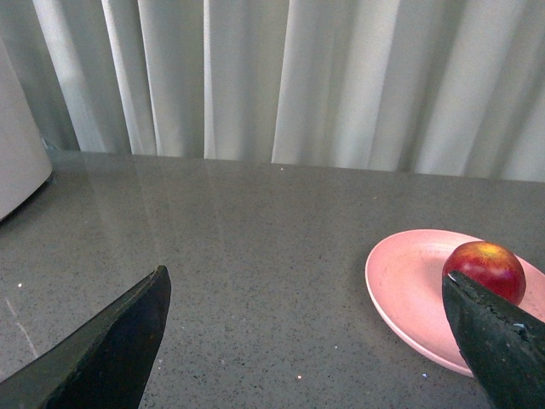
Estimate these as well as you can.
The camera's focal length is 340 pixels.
**Sideways and up-down adjustment to point the claw at the plate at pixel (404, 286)?**
right by 15.7cm, down by 22.4cm

**Work out how far the gripper fingertips are from the apple.**
33.5cm

**How far ahead of your fingertips is the plate, counting only the way the gripper faces?**
23.9cm

